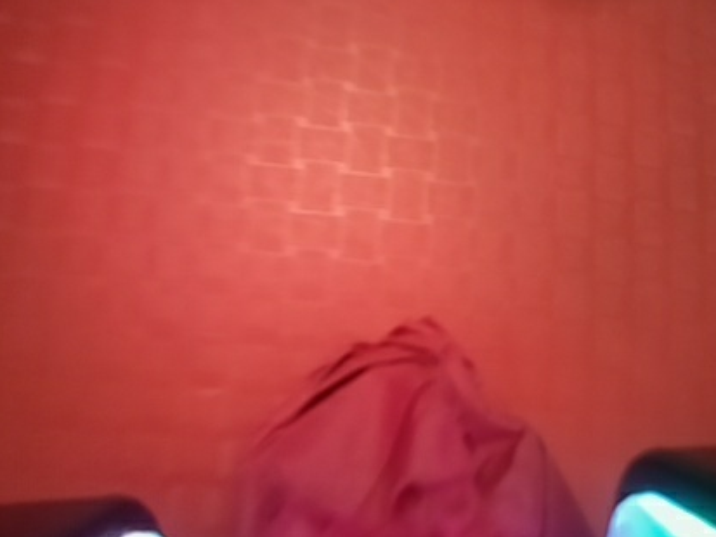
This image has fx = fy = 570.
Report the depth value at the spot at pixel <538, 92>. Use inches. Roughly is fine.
5

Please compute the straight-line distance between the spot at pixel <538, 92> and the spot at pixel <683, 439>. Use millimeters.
76

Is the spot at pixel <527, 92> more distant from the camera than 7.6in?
No

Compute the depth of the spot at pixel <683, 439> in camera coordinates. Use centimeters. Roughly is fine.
11

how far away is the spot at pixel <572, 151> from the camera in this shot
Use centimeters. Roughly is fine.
12

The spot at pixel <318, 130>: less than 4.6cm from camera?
No

